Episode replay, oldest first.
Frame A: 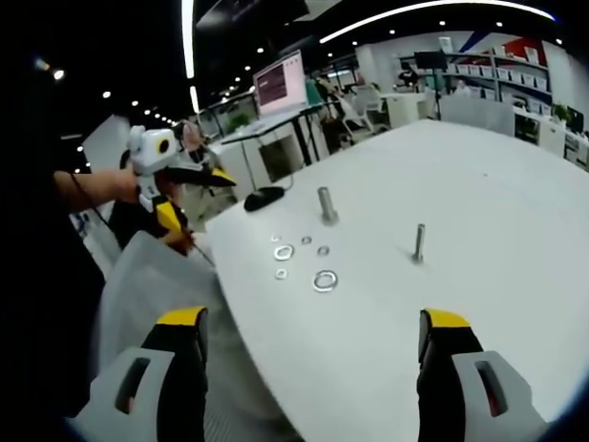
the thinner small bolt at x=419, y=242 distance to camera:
22 cm
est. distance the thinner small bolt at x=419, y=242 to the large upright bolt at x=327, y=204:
17 cm
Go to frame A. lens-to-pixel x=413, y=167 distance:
44 cm
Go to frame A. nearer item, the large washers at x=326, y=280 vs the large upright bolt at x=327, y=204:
the large washers
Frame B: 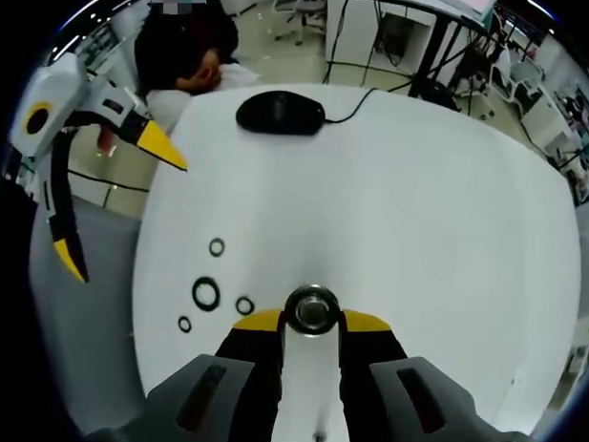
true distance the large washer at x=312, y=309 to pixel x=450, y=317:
17 cm
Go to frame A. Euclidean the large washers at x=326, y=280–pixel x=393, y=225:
15 cm
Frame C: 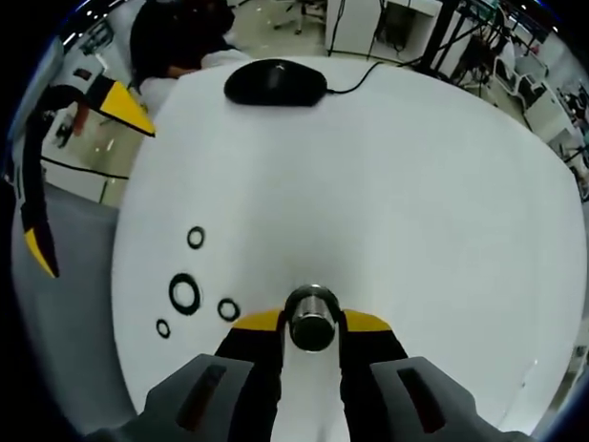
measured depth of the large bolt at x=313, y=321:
7 cm
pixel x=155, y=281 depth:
15 cm
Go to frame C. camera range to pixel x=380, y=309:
13 cm
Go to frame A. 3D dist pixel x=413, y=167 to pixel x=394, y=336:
43 cm
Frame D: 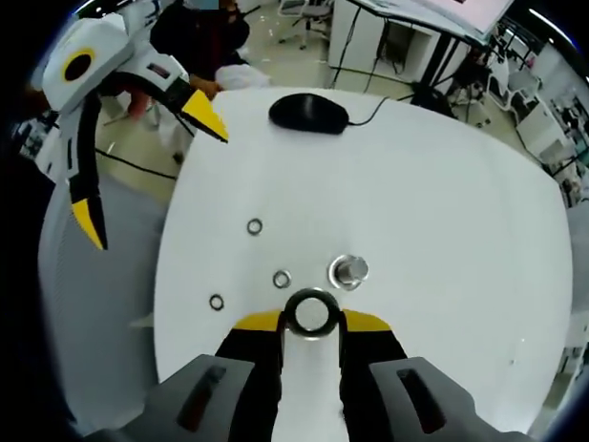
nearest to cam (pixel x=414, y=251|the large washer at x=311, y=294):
the large washer at x=311, y=294
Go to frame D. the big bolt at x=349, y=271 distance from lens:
14 cm
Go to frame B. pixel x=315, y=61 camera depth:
140 cm
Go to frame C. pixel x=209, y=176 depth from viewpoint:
17 cm
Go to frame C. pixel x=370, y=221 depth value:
15 cm
